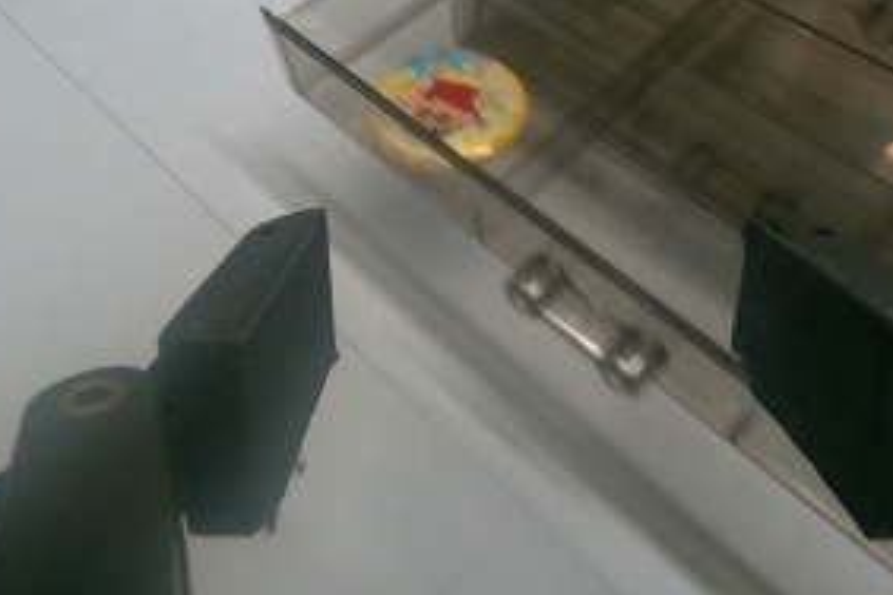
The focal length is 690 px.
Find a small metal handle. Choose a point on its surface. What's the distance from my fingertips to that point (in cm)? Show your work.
Where the fingertips would meet: at (528, 257), depth: about 11.2 cm
Small metal handle: at (625, 352), depth: about 13.6 cm
Ahead = object depth - fingertip depth = 13.6 - 11.2 = 2.4 cm
Right of the fingertips: about 2.1 cm
Down from the fingertips: about 2.0 cm
Total distance = sqrt(ahead^2 + right^2 + down^2) = sqrt(2.4^2 + 2.1^2 + 2.0^2) = 3.8 cm
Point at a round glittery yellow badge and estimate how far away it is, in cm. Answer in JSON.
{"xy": [454, 87], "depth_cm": 19.1}
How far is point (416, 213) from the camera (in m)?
0.214
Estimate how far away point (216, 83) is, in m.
0.248
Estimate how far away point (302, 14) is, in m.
0.181
